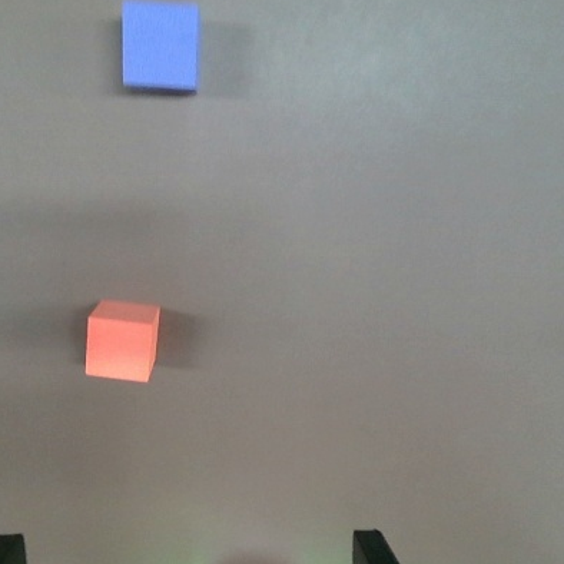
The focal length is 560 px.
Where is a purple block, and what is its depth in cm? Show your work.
Position in the image: (159, 43)
Endpoints: (121, 45), (200, 47)
Apparent size = sqrt((200 - 121)^2 + (47 - 45)^2) = 79 px
Actual size ≈ 6.3 cm
Distance = focal length * actual size / apparent size = 560 * 6.3 / 79 = 44.7 cm
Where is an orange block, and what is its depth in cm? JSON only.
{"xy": [122, 341], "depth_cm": 53.1}
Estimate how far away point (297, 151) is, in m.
0.524
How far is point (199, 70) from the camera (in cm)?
50.1
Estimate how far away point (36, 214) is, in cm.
54.8
